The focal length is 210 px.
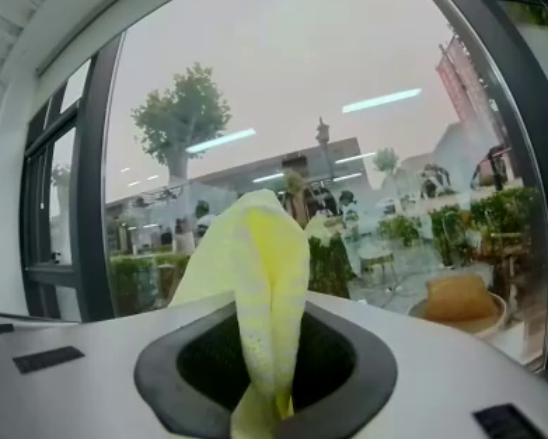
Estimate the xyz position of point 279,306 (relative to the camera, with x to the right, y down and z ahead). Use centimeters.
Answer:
(0.2, 4.0, 9.7)

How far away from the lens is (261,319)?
0.095 m

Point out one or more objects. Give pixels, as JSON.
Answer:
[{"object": "cloth", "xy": [254, 257]}]

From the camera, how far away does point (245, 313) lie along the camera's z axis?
0.095 metres

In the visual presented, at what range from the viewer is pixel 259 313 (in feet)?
0.311

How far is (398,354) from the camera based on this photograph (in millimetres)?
78

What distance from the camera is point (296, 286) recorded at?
0.095 metres

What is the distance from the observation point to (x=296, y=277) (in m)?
0.094

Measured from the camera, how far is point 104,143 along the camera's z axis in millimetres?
794

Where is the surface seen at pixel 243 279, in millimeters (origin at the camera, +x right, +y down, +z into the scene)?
(-13, 26, 92)

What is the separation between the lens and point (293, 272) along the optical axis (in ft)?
0.307
